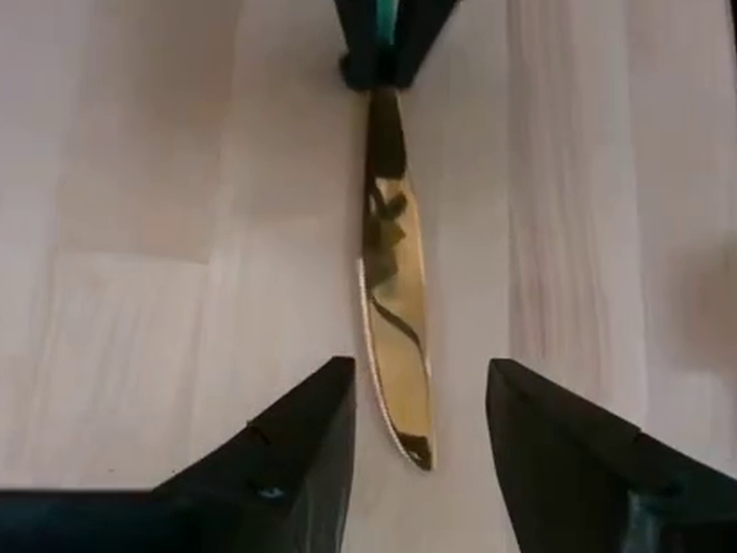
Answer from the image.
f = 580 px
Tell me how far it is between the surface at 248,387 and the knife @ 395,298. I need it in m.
0.049 m
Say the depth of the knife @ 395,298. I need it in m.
0.172 m
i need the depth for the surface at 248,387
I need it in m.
0.160 m
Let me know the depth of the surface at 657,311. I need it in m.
0.191 m
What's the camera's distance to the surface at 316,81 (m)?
0.186 m
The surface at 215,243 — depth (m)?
0.168 m
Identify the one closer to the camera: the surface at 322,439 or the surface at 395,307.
the surface at 322,439
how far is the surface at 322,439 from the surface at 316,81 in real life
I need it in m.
0.141 m
